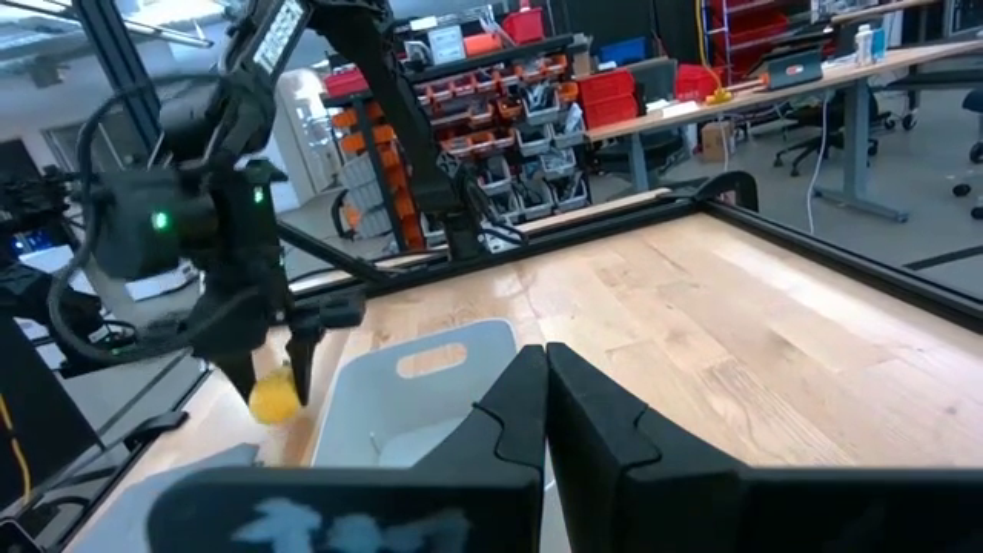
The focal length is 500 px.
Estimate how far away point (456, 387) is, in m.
0.430
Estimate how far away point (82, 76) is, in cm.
412.9
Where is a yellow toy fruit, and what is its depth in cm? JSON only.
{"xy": [274, 401], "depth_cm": 44.4}
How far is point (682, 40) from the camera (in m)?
3.437
